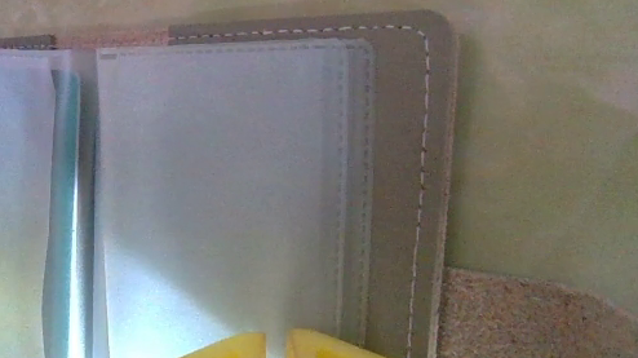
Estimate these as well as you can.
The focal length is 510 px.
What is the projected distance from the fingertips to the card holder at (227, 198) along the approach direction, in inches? 0.6 inches
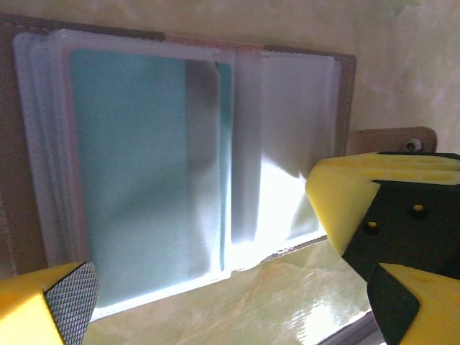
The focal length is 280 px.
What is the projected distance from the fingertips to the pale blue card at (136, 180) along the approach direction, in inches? 0.5 inches
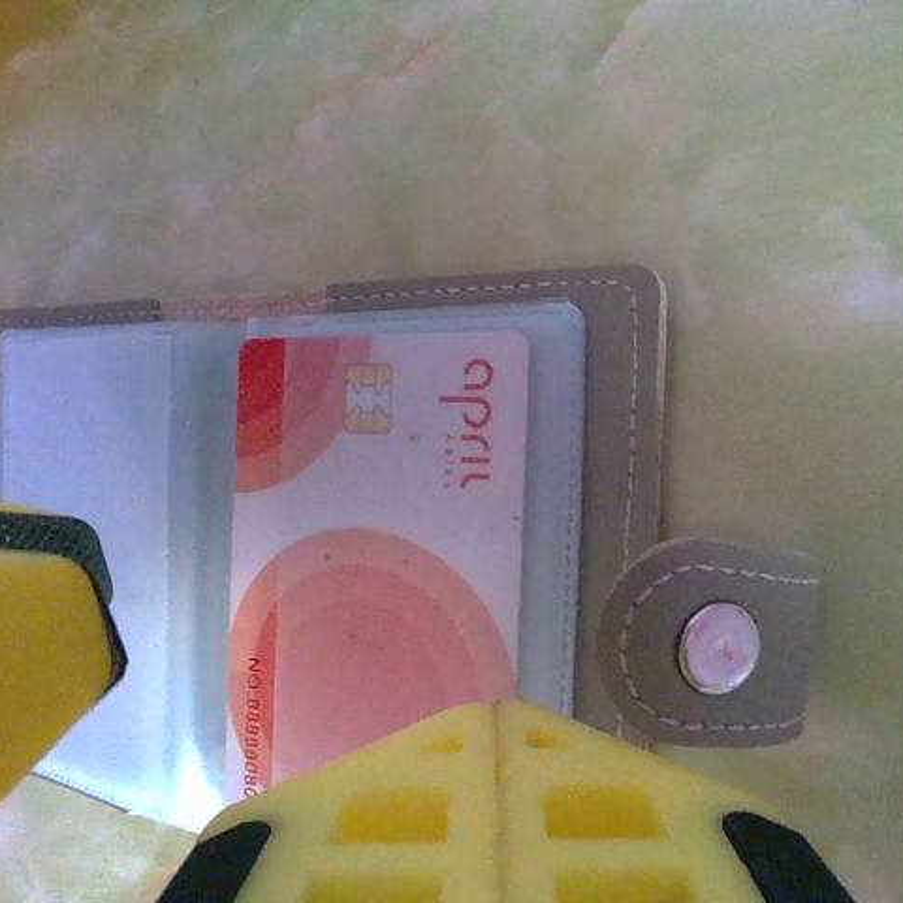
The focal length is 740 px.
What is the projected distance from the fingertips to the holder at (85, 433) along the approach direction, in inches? 2.6 inches
